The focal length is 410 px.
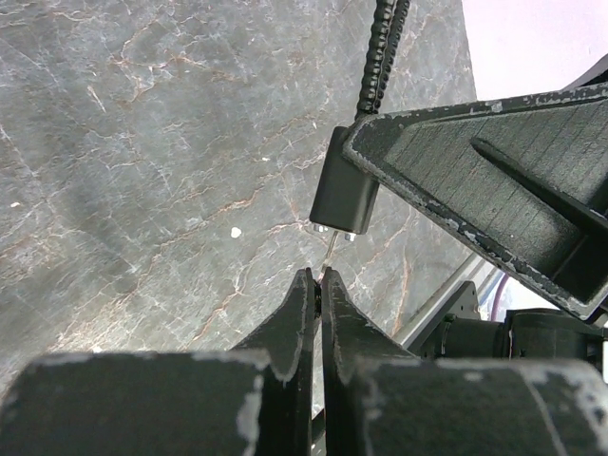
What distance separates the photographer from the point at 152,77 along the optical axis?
220 millimetres

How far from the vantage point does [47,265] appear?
0.18m

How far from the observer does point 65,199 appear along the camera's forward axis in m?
0.19

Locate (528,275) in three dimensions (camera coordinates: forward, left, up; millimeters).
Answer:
(107, -61, -13)

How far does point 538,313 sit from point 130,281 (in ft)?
1.12

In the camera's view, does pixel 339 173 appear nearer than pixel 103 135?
Yes

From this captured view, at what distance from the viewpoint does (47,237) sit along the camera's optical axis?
0.18 meters

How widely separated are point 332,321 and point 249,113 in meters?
0.20

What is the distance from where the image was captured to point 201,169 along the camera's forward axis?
0.24 m

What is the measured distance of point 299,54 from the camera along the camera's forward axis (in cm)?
30.4

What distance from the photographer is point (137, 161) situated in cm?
21.3

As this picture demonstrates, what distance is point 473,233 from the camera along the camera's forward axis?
11.3 centimetres

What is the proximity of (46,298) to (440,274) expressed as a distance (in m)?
0.39

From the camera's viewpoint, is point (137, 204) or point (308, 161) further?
point (308, 161)

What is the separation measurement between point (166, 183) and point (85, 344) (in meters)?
0.09

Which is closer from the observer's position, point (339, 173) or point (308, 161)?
point (339, 173)

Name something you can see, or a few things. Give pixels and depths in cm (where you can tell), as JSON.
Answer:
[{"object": "block", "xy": [344, 196], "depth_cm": 12.8}, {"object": "thin silvery key", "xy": [331, 247]}]

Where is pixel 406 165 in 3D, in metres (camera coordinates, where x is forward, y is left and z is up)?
(0.117, -0.029, 0.018)
